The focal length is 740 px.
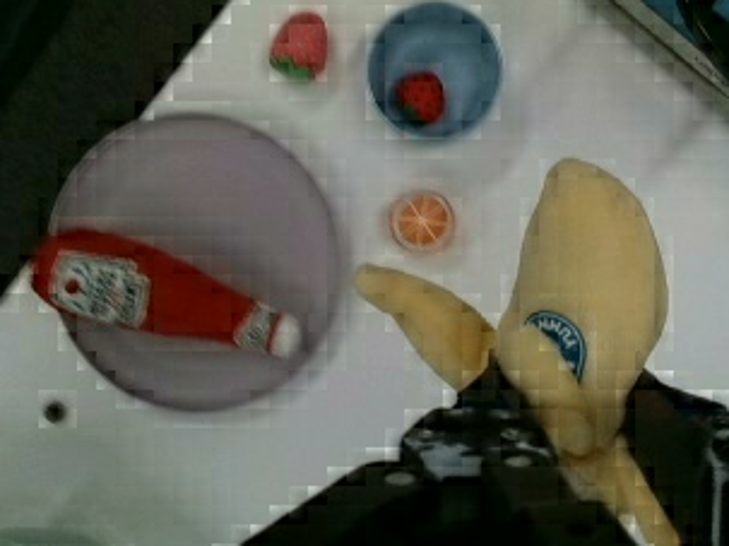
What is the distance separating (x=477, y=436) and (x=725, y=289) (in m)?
0.553

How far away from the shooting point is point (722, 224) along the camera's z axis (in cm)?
60.0

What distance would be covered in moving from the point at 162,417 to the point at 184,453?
0.035 m

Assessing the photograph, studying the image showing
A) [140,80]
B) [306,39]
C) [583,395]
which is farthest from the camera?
[140,80]

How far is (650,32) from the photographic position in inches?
23.38

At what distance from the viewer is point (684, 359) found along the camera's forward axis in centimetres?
60.2

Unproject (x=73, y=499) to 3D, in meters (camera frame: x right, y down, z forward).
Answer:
(-0.235, 0.184, 0.628)

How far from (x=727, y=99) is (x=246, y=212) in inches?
16.16

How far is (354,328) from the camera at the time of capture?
0.619 metres

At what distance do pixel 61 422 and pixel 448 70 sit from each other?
42.7 centimetres

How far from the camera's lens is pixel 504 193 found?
0.615 m

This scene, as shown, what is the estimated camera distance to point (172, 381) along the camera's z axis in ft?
2.028

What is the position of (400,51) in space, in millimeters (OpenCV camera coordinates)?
(30, -181, 604)

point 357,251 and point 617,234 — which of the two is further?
point 357,251

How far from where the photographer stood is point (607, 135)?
0.604m

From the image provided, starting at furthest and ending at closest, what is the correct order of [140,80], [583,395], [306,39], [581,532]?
[140,80] > [306,39] > [583,395] > [581,532]

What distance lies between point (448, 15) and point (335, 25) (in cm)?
9.3

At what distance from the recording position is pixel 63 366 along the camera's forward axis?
629mm

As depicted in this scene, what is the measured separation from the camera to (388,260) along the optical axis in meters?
0.615

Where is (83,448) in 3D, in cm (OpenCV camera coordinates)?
(-22.8, 14.3, 62.8)

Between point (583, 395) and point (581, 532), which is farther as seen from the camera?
point (583, 395)

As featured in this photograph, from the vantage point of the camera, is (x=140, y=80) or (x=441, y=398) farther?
(x=140, y=80)

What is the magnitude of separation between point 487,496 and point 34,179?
1411mm
